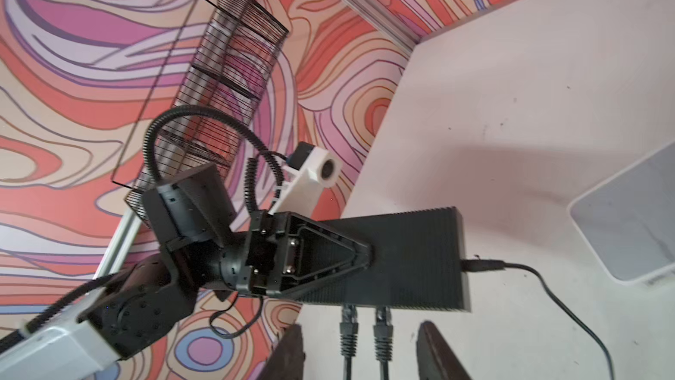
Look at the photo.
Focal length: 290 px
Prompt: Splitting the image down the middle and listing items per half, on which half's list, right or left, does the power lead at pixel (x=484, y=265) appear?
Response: Right.

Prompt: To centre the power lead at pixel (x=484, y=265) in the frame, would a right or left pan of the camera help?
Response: Right.

